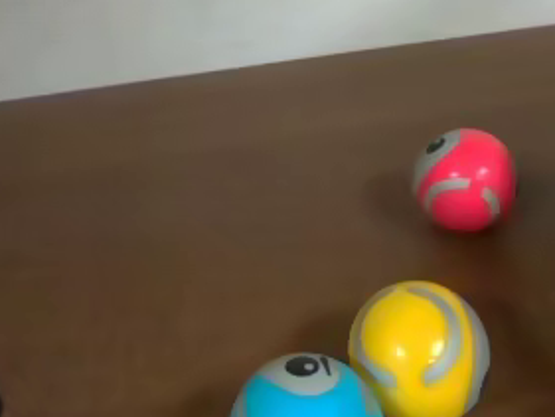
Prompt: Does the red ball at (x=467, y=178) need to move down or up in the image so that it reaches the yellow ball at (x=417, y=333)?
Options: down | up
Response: down

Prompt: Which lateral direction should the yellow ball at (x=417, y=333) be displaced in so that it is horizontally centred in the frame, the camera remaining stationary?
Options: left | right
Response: left

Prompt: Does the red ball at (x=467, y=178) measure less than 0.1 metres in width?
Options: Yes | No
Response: Yes

